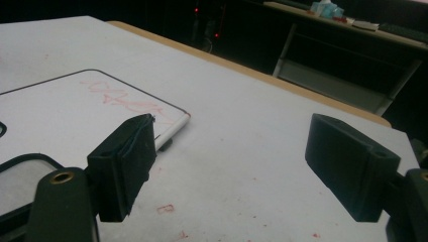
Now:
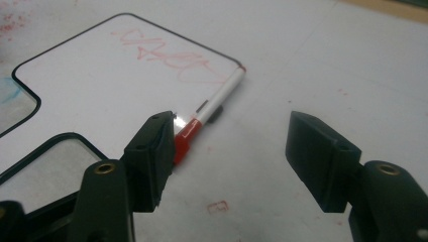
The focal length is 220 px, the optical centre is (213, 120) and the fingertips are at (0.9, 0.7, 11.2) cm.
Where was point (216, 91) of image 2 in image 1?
[166, 129]
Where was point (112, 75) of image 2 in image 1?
[79, 112]
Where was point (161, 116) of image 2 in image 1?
[136, 120]
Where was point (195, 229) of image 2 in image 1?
[146, 225]
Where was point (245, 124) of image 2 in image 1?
[189, 153]
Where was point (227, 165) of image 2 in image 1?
[174, 180]
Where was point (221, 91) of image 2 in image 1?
[171, 128]
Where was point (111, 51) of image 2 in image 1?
[79, 95]
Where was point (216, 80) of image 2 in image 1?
[167, 122]
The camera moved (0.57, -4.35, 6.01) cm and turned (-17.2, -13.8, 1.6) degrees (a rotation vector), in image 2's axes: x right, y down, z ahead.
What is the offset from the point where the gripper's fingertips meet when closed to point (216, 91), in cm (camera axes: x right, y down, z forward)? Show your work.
In image 1: (166, 129)
Lens distortion: small
With the camera's turn undone = (166, 129) rotated by (17.2, 13.8, -1.6) degrees = (219, 62)
Disparity in y = 62 - 91 = -29 px
Pixels from centre = 62 - 120 = -58 px
Depth = (focal length × move down - pixels from centre × move ahead) / disparity = (220 × (-4.35) - (-58) × 6.01) / (-29) = (-957 - (-348.58)) / (-29) = -608.42 / (-29) = 21.0 cm
Right of the camera = (x - centre x) × depth / focal length = (216 - 213) × 21.0 / 220 = 0.3 cm
Down from the camera = (y - centre y) × depth / focal length = (91 - 120) × 21.0 / 220 = -2.8 cm
Offset = (right, down, depth) - fingertips = (0.3, -2.8, 21.0) - (0.9, 0.7, 11.2) = (-0.6, -3.5, 9.8) cm
Would the fingertips close on that exact spot? no
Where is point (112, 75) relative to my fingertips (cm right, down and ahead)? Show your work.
In image 1: (79, 112)
Lens distortion: small
With the camera's turn undone = (79, 112) rotated by (17.2, 13.8, -1.6) degrees = (138, 50)
Disparity in x = 138 - 112 = 26 px
Pixels from centre = 138 - 213 = -75 px
Depth = (focal length × move right - pixels from centre × move ahead) / disparity = (220 × 0.57 - (-75) × 6.01) / 26 = (125.4 - (-450.75)) / 26 = 576.15 / 26 = 22.2 cm
Right of the camera = (x - centre x) × depth / focal length = (112 - 213) × 22.2 / 220 = -10.2 cm
Down from the camera = (y - centre y) × depth / focal length = (75 - 120) × 22.2 / 220 = -4.5 cm
Offset = (right, down, depth) - fingertips = (-10.2, -4.5, 22.2) - (0.9, 0.7, 11.2) = (-11.1, -5.2, 11.0) cm
Would the fingertips close on that exact spot? no
